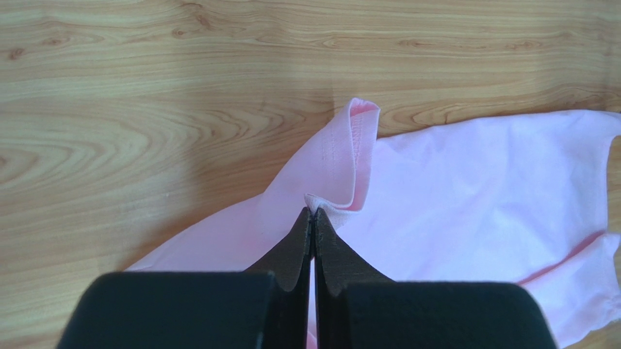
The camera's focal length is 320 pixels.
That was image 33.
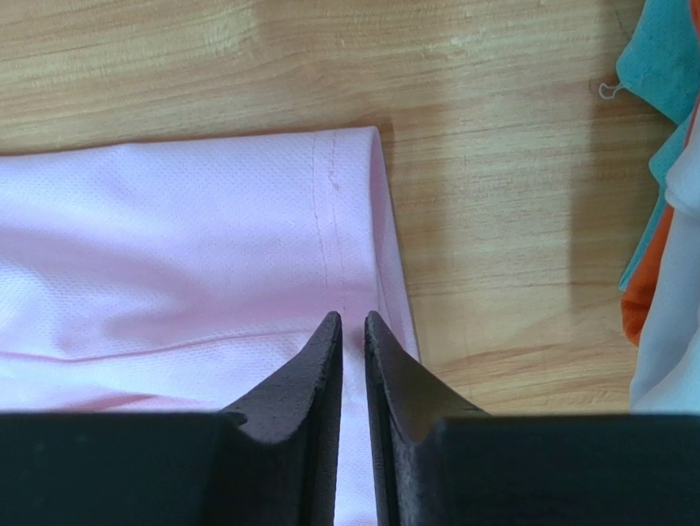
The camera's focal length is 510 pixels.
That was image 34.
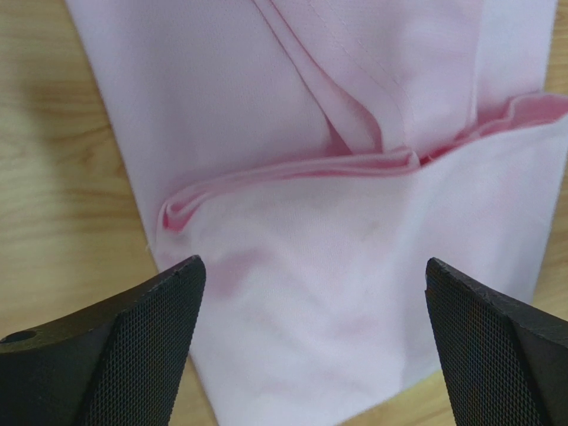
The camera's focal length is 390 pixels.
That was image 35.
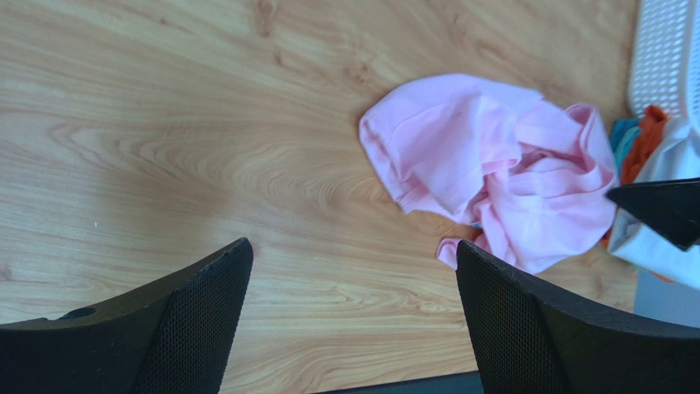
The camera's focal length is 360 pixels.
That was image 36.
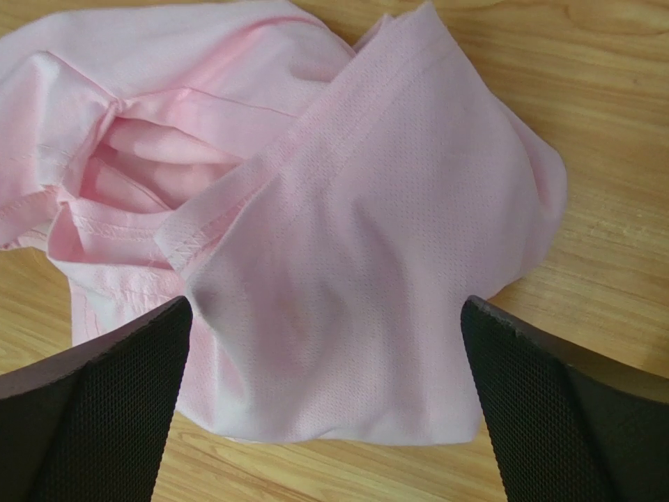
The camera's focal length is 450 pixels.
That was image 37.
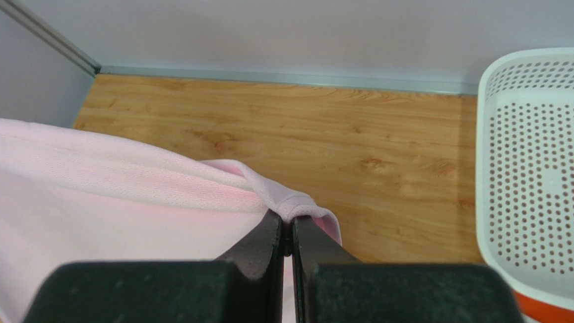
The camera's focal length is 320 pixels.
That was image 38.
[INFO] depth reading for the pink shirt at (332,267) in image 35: 216 mm
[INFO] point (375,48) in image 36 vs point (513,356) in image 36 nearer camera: point (513,356) in image 36
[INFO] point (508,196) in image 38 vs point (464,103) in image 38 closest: point (508,196) in image 38
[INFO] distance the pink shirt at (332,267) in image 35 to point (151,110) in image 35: 122 mm
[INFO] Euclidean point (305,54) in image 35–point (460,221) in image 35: 150 mm
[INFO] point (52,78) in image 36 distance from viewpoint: 195 mm
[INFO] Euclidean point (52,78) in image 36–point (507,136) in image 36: 348 mm
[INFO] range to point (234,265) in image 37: 150 mm
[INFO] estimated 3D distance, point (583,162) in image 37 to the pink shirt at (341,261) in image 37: 124 mm
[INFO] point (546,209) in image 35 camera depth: 266 mm
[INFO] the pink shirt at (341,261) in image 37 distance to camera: 161 mm
